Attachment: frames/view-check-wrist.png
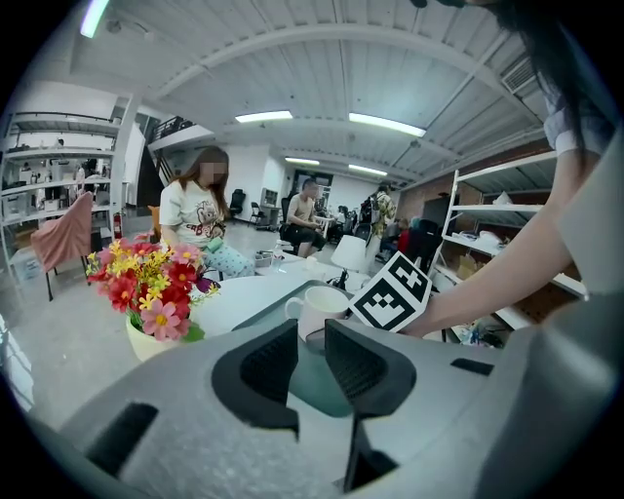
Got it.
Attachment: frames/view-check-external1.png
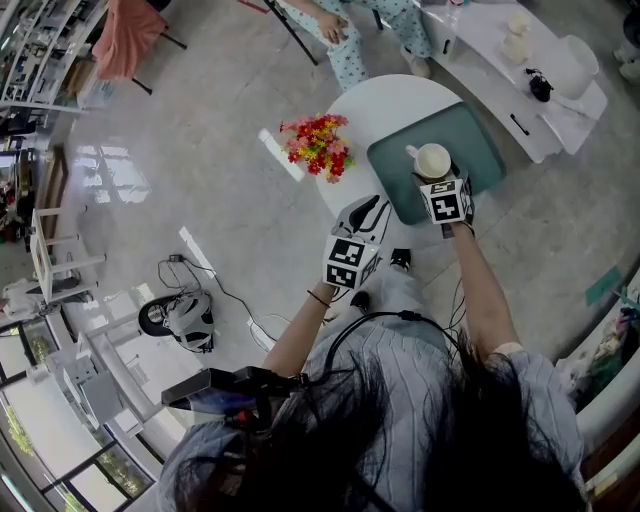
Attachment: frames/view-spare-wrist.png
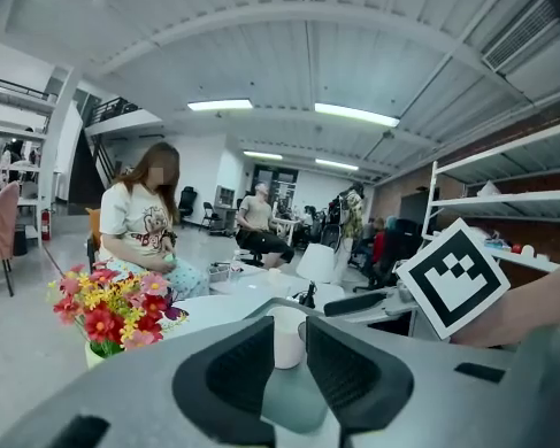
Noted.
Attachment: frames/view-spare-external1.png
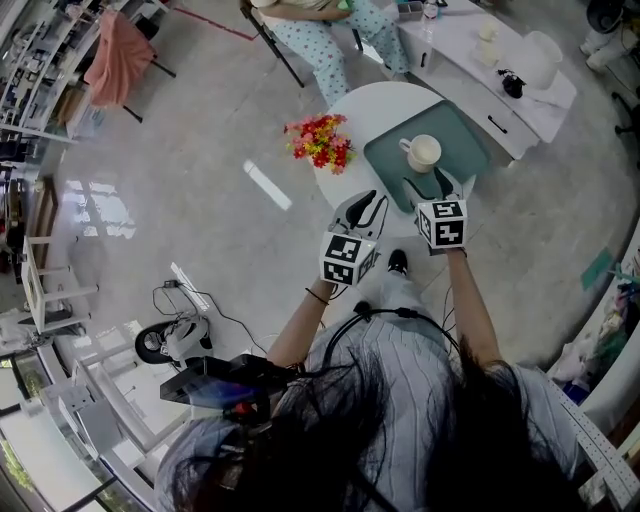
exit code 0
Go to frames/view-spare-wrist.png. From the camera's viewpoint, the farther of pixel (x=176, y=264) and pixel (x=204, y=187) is pixel (x=204, y=187).
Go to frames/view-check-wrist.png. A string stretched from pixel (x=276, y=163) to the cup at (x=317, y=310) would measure 5.6 metres.
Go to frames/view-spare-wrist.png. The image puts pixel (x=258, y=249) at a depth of 2.2 metres.
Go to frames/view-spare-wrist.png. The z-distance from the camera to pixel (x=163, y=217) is 0.9 metres.
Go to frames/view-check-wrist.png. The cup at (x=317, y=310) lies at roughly 0.2 metres from the camera.
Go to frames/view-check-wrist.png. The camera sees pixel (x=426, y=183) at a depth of 3.5 metres.
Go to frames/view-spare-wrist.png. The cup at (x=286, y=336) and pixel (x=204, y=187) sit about 5.2 metres from each other.
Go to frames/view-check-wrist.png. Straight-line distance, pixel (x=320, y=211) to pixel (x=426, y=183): 3.4 metres.
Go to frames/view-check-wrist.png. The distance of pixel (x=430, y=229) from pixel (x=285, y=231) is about 2.0 metres.
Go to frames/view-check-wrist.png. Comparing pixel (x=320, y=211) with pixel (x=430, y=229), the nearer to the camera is pixel (x=430, y=229).
